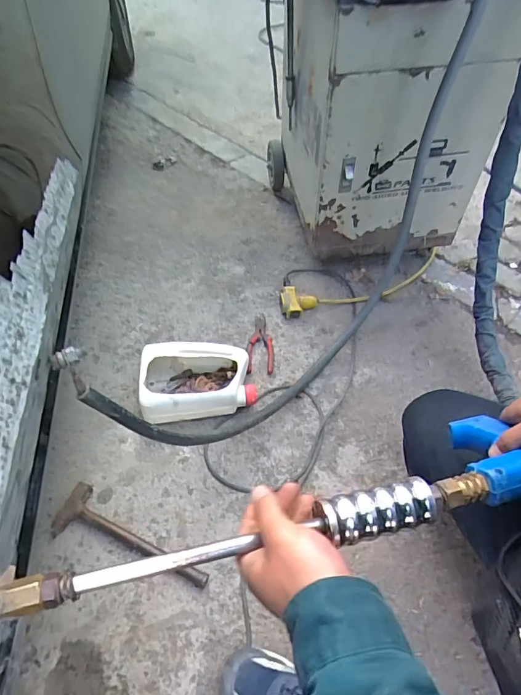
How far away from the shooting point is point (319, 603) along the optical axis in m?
0.280

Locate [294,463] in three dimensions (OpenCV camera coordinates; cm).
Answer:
(6.6, 22.7, 86.7)

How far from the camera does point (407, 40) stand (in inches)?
28.68

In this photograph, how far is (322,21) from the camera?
2.397 ft

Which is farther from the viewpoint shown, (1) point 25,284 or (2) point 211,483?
(2) point 211,483

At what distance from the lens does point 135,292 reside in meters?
1.144

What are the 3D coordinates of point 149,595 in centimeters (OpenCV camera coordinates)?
(-18.0, 40.2, 71.5)

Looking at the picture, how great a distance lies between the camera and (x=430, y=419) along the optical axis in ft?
2.265

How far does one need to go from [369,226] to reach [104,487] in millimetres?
818

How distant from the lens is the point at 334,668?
254 millimetres

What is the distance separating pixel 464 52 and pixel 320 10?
24.3cm

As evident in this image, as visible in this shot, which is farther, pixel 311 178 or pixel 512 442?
pixel 311 178

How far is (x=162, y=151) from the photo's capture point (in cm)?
155.9

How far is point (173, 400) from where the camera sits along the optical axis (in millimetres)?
851

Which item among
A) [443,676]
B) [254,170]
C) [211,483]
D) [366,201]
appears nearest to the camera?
[443,676]

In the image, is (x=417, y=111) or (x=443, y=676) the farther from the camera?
(x=417, y=111)

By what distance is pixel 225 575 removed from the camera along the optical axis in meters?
0.735

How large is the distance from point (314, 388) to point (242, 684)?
537 mm

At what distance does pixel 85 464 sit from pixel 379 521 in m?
0.658

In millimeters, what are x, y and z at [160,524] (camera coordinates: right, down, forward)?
(-179, 316, 787)

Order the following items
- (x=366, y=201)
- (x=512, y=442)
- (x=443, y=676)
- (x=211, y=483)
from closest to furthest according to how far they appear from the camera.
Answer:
1. (x=512, y=442)
2. (x=443, y=676)
3. (x=211, y=483)
4. (x=366, y=201)

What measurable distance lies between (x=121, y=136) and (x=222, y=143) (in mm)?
372

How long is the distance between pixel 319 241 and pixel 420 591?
2.475 ft
